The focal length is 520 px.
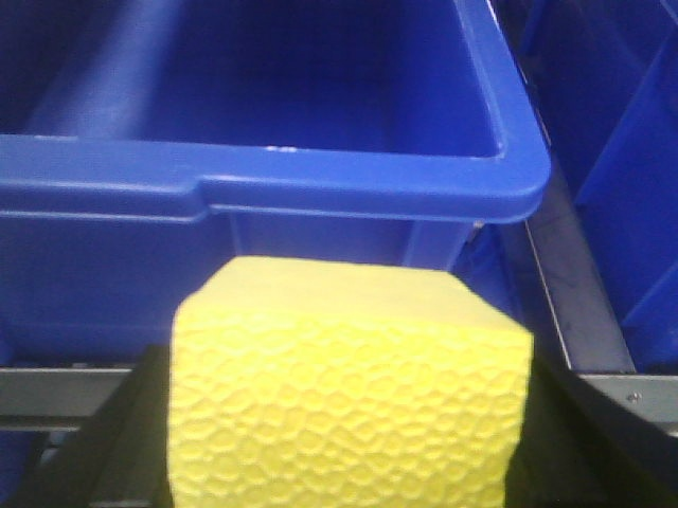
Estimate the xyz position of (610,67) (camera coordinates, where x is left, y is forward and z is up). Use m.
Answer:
(-0.176, 0.342, 0.110)

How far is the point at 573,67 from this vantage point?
15.97 inches

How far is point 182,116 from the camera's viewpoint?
46.9cm

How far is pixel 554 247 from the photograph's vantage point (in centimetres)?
36.2

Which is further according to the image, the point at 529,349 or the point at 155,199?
the point at 155,199

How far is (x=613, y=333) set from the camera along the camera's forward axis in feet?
1.071

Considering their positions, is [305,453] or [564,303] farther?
[564,303]

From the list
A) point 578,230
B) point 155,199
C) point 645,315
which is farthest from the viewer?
point 578,230

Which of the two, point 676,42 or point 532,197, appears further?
point 676,42

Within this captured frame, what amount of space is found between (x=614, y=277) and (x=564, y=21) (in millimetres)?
218

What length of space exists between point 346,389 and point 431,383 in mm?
13

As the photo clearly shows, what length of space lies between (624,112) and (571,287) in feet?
0.370

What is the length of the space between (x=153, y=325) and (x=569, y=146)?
32.4 cm

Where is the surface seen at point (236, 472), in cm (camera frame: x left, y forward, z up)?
(1.5, 7.8, -3.5)

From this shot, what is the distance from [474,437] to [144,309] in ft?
0.699

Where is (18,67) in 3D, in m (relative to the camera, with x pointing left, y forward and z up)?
(0.259, 0.427, 0.138)

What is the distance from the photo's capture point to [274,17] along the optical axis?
0.562m

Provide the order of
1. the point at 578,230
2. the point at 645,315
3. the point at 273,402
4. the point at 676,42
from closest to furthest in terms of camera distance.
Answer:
the point at 273,402 < the point at 676,42 < the point at 645,315 < the point at 578,230

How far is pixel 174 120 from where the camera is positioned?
0.467 meters

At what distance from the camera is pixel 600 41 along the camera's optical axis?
1.161 feet

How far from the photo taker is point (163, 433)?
0.275 feet

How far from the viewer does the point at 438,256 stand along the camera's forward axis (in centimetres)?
22.2

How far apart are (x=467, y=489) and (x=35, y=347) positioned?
27.1 cm
